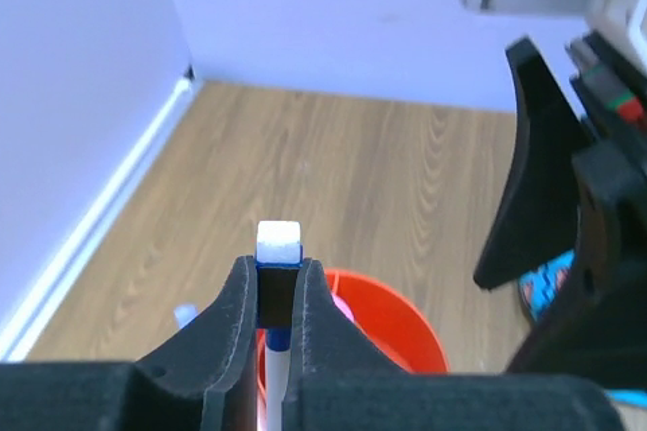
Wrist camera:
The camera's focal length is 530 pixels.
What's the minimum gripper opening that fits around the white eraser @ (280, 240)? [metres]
0.012

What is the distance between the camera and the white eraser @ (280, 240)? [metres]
0.139

